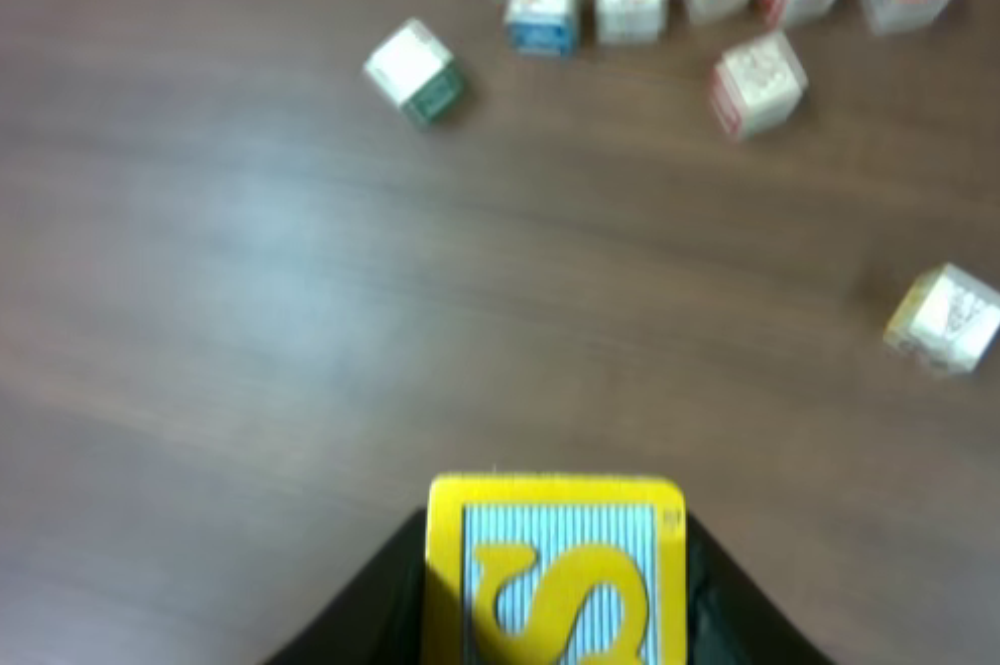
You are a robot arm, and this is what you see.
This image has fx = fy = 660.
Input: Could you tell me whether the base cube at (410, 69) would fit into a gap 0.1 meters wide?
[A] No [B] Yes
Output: [B] Yes
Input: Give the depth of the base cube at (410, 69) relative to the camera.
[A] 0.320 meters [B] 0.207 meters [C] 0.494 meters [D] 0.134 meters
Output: [A] 0.320 meters
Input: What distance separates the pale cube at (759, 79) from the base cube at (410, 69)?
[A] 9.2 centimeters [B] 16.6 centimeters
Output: [B] 16.6 centimeters
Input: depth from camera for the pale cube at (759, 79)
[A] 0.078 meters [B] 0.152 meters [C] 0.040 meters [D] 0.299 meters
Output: [D] 0.299 meters
